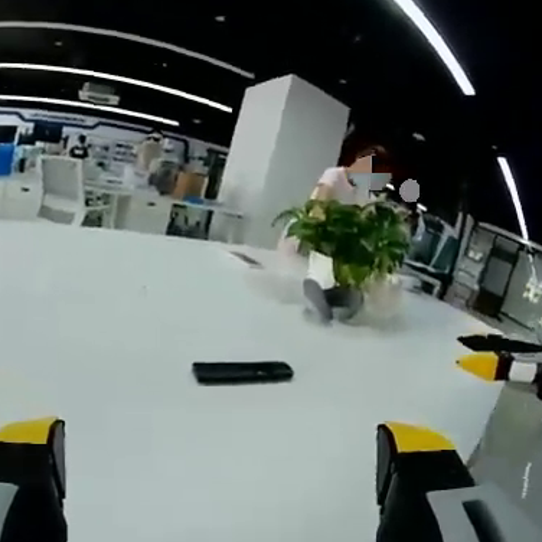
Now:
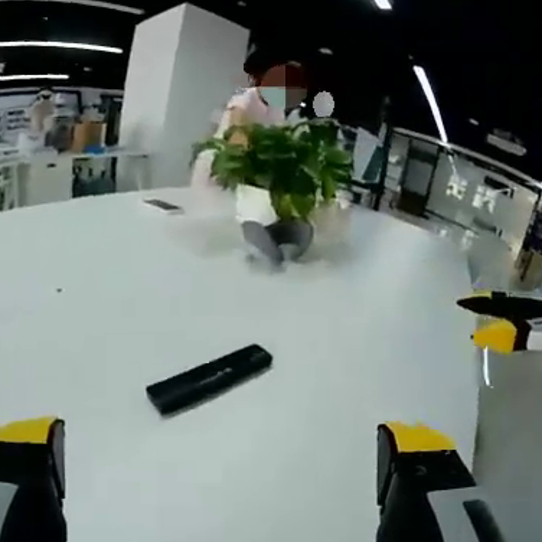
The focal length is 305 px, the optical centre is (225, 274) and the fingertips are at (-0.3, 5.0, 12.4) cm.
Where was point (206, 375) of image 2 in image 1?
[240, 369]
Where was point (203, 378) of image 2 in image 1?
[238, 371]
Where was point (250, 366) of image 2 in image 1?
[275, 375]
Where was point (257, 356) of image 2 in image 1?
[282, 370]
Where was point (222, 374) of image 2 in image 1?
[253, 373]
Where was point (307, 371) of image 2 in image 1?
[324, 390]
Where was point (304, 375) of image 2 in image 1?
[321, 391]
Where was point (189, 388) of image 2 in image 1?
[225, 374]
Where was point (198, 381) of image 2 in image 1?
[233, 371]
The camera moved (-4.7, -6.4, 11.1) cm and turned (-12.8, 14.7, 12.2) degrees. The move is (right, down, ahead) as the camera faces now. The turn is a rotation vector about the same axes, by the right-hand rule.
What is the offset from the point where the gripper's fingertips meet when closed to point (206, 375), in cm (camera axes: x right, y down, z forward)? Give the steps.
In image 1: (240, 369)
Lens distortion: small
Corrected for the turn = (240, 369) rotated by (12.8, -14.7, -12.2) degrees = (174, 302)
Disparity in y = 302 - 375 = -73 px
Pixels from centre = 302 - 274 = 28 px
Depth = (focal length * move down - pixels from centre * move ahead) / disparity = (305 * (-6.4) - 28 * 11.1) / (-73) = (-1952 - 310.8) / (-73) = -2262.8 / (-73) = 31.0 cm
Right of the camera ≈ -2.0 cm
Down from the camera ≈ 10.7 cm
From the fingertips = (right, down, depth) - fingertips = (-2.0, 10.7, 31.0) - (-0.3, 5.0, 12.4) = (-1.7, 5.7, 18.6) cm
Between the fingers? no
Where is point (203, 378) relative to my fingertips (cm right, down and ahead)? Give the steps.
In image 1: (238, 371)
Lens distortion: small
Corrected for the turn = (238, 371) rotated by (12.8, -14.7, -12.2) degrees = (173, 304)
Disparity in y = 304 - 378 = -74 px
Pixels from centre = 304 - 274 = 30 px
Depth = (focal length * move down - pixels from centre * move ahead) / disparity = (305 * (-6.4) - 30 * 11.1) / (-74) = (-1952 - 333) / (-74) = -2285 / (-74) = 30.9 cm
Right of the camera ≈ -2.2 cm
Down from the camera ≈ 11.0 cm
From the fingertips = (right, down, depth) - fingertips = (-2.2, 11.0, 30.9) - (-0.3, 5.0, 12.4) = (-1.9, 6.0, 18.5) cm
Between the fingers? no
